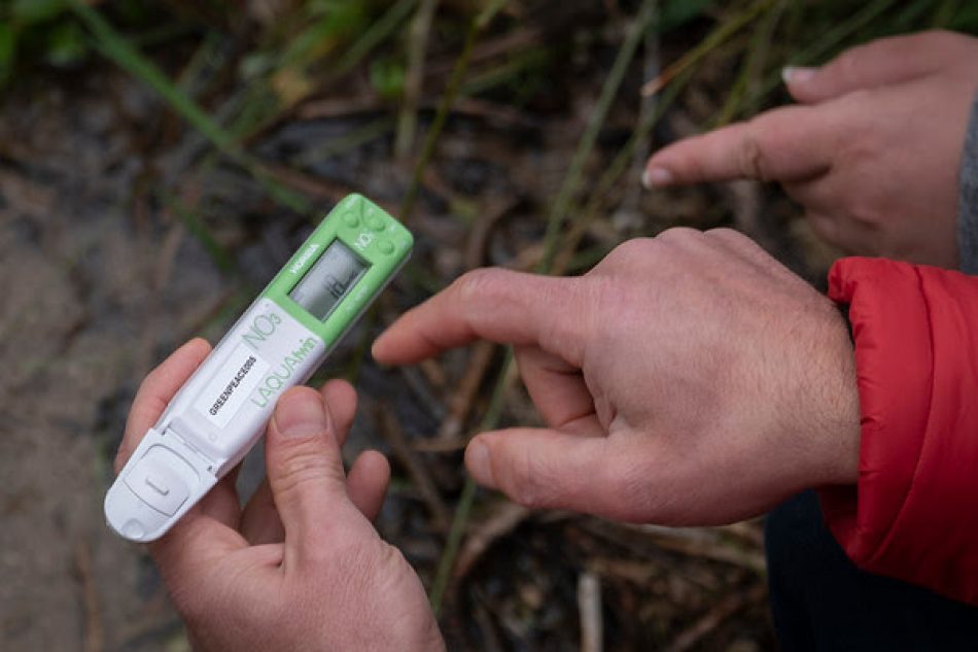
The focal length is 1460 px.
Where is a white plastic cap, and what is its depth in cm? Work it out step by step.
Position in the image: (154, 488)
Edge pixels: (119, 535), (184, 446)
Span in pixels = √((184 - 119)² + (535 - 446)²) = 110 px
Actual span ≈ 4.0 cm
Distance = focal length · actual span / span in pixels = 1460 · 4.0 / 110 = 53.1 cm
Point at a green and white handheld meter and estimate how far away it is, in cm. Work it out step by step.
Position in the image: (256, 368)
Edge pixels: (117, 532), (386, 213)
Span in pixels = √((386 - 117)² + (532 - 213)²) = 417 px
Actual span ≈ 15.8 cm
Distance = focal length · actual span / span in pixels = 1460 · 15.8 / 417 = 55.3 cm
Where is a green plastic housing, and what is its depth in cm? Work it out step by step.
Position in the image: (364, 244)
Edge pixels: (297, 318), (389, 215)
Span in pixels = √((389 - 297)² + (318 - 215)²) = 138 px
Actual span ≈ 5.5 cm
Distance = focal length · actual span / span in pixels = 1460 · 5.5 / 138 = 58.2 cm
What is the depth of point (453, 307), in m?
0.555
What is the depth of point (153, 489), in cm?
53.7
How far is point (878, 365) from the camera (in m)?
0.487
